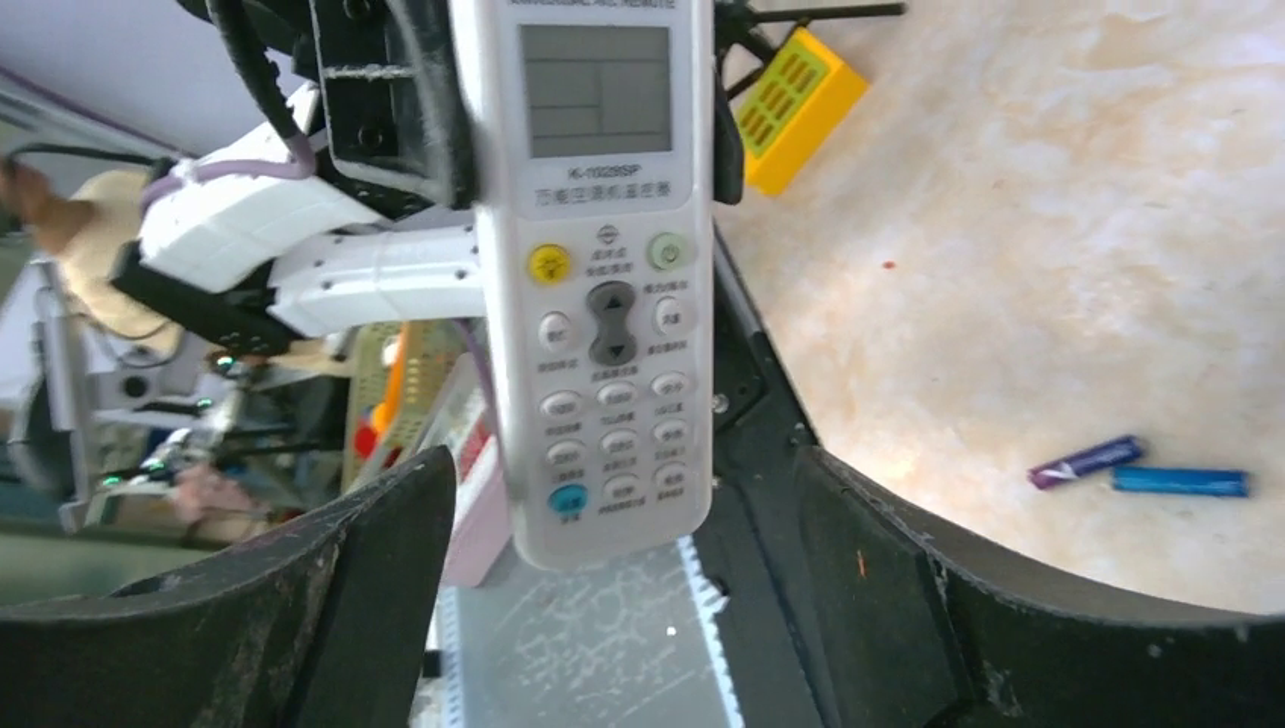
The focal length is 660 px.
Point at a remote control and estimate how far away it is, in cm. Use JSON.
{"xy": [587, 72], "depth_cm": 11.8}
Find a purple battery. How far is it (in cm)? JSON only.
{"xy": [1117, 451], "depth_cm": 26.9}
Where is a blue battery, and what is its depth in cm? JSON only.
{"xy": [1225, 484], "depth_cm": 23.9}
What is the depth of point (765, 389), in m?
0.439
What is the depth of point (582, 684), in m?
0.505
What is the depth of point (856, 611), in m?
0.108
